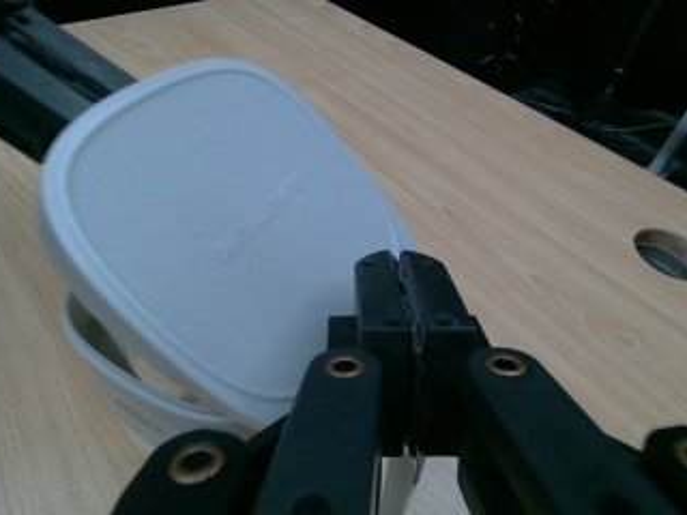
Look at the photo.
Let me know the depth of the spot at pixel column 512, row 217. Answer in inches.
13 inches

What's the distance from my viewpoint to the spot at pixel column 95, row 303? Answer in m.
0.09 metres

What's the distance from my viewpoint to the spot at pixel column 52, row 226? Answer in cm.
9 centimetres

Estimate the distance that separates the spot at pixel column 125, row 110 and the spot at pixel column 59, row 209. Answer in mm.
23 millimetres

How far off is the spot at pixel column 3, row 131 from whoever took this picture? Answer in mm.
112 millimetres

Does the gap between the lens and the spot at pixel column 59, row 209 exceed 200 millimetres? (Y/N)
N

